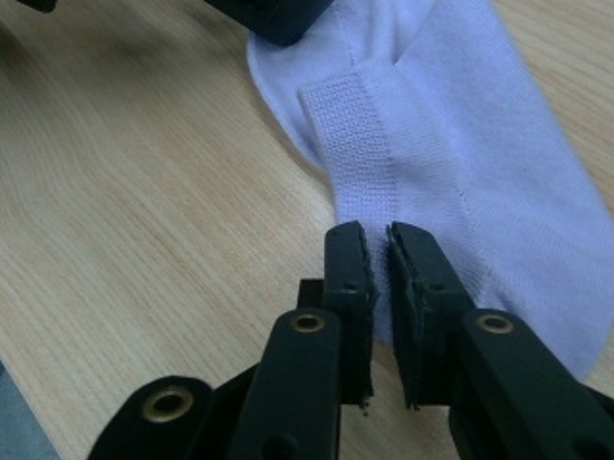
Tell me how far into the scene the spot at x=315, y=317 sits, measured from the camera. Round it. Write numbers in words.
Seven centimetres
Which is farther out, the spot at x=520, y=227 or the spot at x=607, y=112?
The spot at x=607, y=112
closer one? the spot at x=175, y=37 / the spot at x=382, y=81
The spot at x=382, y=81
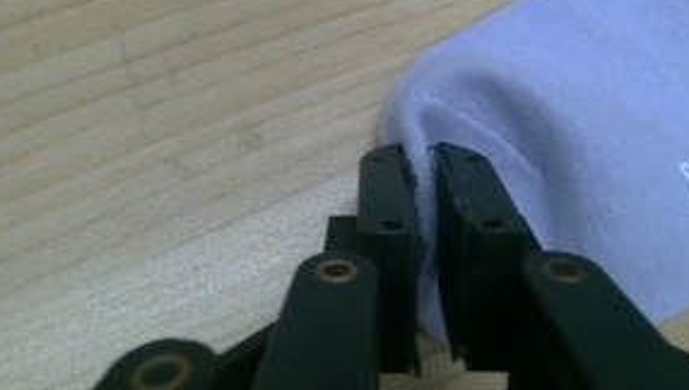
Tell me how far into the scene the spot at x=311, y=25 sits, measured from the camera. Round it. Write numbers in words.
Twelve centimetres
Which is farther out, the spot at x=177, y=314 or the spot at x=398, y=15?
The spot at x=398, y=15
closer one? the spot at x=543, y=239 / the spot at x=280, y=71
The spot at x=543, y=239
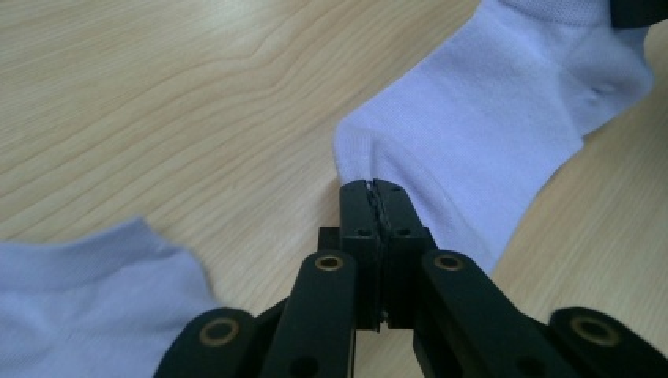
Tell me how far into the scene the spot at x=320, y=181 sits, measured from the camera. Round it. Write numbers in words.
Sixteen centimetres
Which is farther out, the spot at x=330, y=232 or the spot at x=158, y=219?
The spot at x=158, y=219
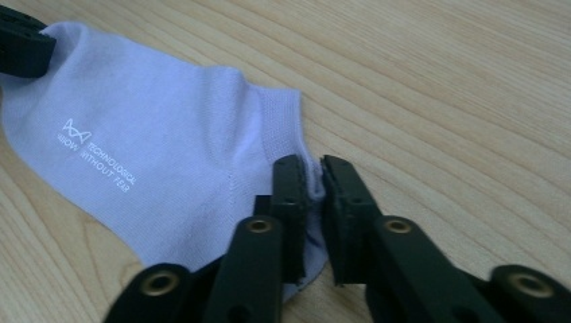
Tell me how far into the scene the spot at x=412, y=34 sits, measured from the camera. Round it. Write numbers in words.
Fourteen centimetres
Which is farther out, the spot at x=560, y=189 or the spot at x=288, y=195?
The spot at x=560, y=189
